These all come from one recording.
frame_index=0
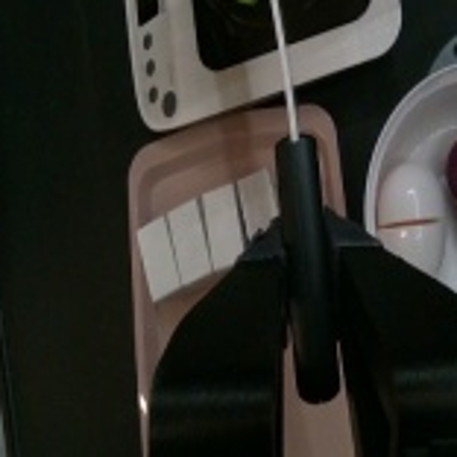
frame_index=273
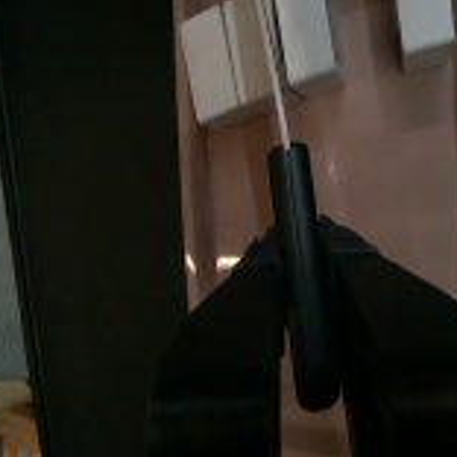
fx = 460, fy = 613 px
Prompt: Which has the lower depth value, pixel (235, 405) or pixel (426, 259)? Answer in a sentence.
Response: It's pixel (235, 405).

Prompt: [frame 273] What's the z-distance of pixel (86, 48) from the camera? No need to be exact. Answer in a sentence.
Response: That's 282mm.

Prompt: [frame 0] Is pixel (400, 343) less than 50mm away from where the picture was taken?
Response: No.

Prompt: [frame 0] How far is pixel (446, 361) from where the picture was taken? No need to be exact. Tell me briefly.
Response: Close to 72mm.

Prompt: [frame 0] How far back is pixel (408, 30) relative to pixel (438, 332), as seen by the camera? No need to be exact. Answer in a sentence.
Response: Depth difference is 209mm.

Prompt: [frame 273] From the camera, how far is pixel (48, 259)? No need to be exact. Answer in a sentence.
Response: The depth is 299mm.

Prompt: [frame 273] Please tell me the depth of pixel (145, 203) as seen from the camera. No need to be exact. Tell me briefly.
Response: Around 271mm.

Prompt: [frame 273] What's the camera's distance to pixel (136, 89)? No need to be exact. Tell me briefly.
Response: Roughly 270mm.

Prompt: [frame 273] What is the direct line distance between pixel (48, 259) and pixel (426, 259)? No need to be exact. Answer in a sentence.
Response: I'd say 222mm.

